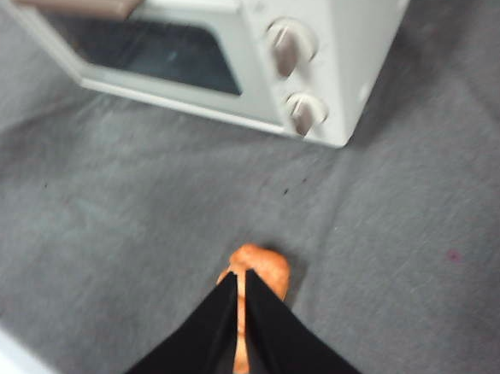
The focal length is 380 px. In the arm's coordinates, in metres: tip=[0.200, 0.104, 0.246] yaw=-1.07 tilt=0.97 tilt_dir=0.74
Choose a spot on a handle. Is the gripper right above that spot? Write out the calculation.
Handle: pixel (94, 2)
Going straight down, the gripper lands at: (327, 373)
Gap right in the picture ≈ -0.123 m
Gap up in the picture ≈ 0.233 m
Picture right, in the arm's axes = (cos(yaw), sin(yaw)) = (cos(-1.07), sin(-1.07)) = (0.480, -0.877)
Picture up, in the arm's axes = (-sin(yaw), cos(yaw)) = (0.877, 0.480)
Move = gap right × picture right + gap up × picture up = -0.123 × (0.480, -0.877) + 0.233 × (0.877, 0.480) = (0.145, 0.220) m
Goal = tip + move = (0.200, 0.104) + (0.145, 0.220) = (0.345, 0.324) m
Distance to move = √(0.145² + 0.220²) = 0.263 m
Lined up (within 0.02 m)? 0.263 ≥ 0.02, so no
